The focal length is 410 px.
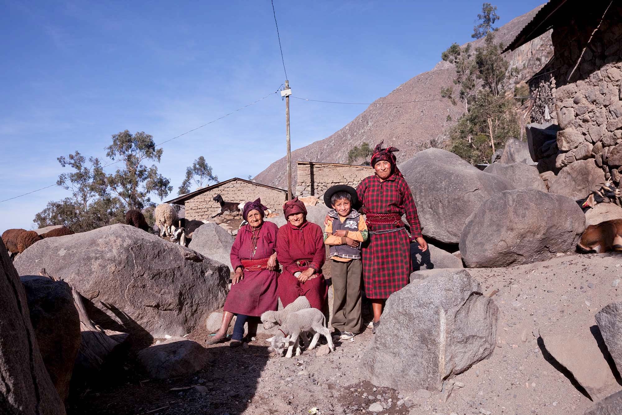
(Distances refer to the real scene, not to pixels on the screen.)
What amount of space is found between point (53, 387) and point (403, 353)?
239cm

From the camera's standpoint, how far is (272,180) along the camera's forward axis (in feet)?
216

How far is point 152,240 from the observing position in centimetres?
514

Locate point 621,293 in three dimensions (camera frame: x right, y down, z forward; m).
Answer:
(2.45, 0.68, 3.25)

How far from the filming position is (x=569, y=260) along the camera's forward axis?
421 centimetres

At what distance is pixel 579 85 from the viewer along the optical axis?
21.4 feet

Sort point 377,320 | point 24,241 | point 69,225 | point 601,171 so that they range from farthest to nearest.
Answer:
point 69,225 > point 24,241 > point 601,171 > point 377,320

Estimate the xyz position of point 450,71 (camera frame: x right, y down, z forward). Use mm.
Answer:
(23651, -23149, 70062)

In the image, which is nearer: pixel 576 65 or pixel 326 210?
pixel 576 65

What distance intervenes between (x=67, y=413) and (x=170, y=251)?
99.9 inches

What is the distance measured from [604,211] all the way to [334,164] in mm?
11251

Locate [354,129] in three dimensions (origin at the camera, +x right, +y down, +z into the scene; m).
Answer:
(7.11, -12.94, 68.06)

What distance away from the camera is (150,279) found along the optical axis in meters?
4.90

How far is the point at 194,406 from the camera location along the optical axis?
3162 mm

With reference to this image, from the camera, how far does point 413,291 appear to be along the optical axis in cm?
340

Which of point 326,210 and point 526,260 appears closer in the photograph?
point 526,260

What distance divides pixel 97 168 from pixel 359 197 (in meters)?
23.0

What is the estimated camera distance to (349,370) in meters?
3.71

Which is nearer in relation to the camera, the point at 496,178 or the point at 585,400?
the point at 585,400

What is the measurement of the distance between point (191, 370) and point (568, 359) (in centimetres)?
306

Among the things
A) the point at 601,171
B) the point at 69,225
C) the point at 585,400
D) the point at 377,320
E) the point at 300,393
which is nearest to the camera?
the point at 585,400

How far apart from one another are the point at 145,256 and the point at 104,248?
458mm

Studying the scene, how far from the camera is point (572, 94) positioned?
6.70 metres
